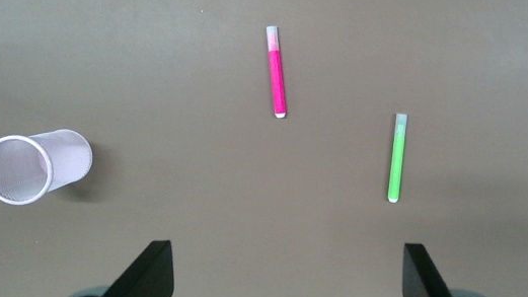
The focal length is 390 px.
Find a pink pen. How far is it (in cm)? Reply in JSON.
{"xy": [272, 31], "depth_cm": 56.5}
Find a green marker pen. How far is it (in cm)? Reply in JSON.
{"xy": [400, 119], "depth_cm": 57.5}
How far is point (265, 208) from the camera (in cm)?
59.5
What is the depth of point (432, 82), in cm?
57.4
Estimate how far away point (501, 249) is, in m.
0.592
